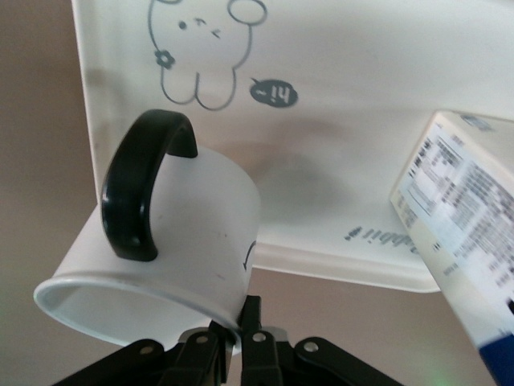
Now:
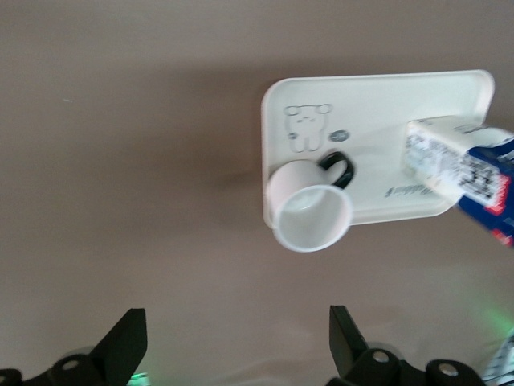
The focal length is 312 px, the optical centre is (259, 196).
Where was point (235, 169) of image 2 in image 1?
[36, 98]
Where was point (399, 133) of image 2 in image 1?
[410, 128]
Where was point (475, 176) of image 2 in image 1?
out of view
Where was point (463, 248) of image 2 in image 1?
[444, 340]
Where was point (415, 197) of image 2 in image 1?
[397, 253]
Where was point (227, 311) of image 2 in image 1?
[57, 324]
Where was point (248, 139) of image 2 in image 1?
[57, 34]
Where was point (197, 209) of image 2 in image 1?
out of view
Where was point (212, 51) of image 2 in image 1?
out of view
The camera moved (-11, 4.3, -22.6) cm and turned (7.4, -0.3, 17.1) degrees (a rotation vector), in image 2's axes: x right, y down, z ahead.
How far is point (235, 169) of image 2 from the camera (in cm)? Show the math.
Match in image 1: (36, 98)
Lens distortion: small
Without the rotation = (36, 98) rotated by (-7.4, 0.3, -17.1) degrees = (30, 208)
Parallax in x = 30 - 235 = -205 px
Pixels from centre = 30 - 259 = -229 px
Depth = (focal length * move right - pixels from centre * move ahead) / parallax = (312 * (-11) - (-229) * (-22.6)) / (-205) = (-3432 - 5175.4) / (-205) = -8607.4 / (-205) = 42.0 cm
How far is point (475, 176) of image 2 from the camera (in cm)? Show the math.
Match in image 1: out of view, so can't triangulate
Depth: about 32.7 cm
